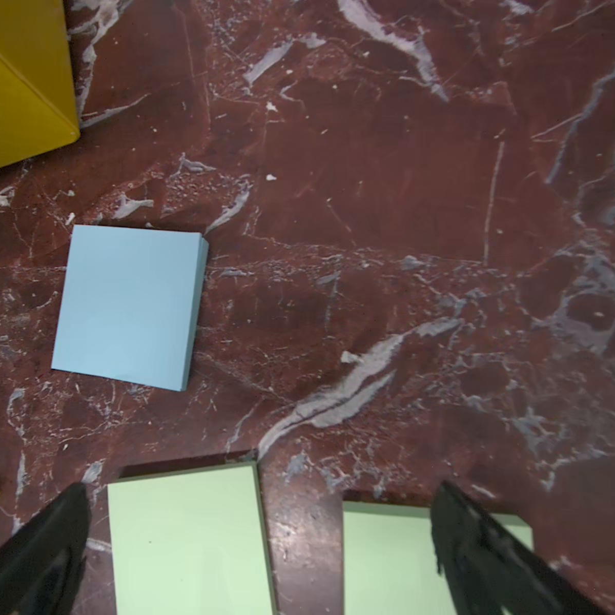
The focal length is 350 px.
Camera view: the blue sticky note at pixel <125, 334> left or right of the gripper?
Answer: left
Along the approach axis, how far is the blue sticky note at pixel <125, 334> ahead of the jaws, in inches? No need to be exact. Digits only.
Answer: 4
